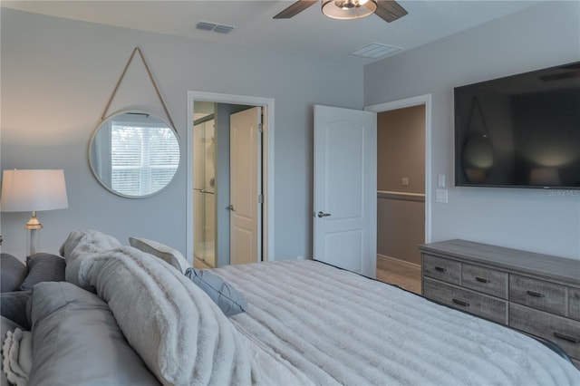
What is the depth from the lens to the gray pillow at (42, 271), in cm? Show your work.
Edges: (24, 279), (65, 279)
Actual size across the line of sight ~ 19.1 cm
Size in pixels = 65 - 24 = 41 px
Focal length ~ 380 px
Distance = focal length * actual size / size in pixels = 380 * 19.1 / 41 = 177.0 cm
